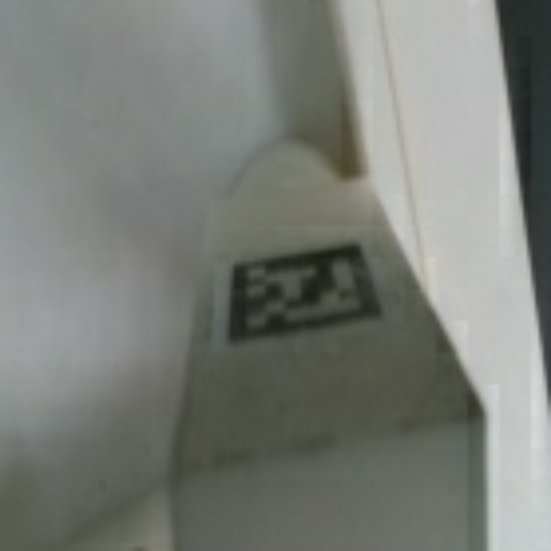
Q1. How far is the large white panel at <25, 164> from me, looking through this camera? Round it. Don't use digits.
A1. Fourteen centimetres

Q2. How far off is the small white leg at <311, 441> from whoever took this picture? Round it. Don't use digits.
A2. Seven centimetres

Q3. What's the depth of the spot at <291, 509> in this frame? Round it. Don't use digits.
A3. Seven centimetres

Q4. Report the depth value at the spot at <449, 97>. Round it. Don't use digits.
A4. Eleven centimetres

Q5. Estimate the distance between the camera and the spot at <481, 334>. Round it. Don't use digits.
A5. Twelve centimetres

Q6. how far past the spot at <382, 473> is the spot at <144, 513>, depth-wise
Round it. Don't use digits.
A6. Nine centimetres

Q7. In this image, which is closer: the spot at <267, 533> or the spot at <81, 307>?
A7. The spot at <267, 533>

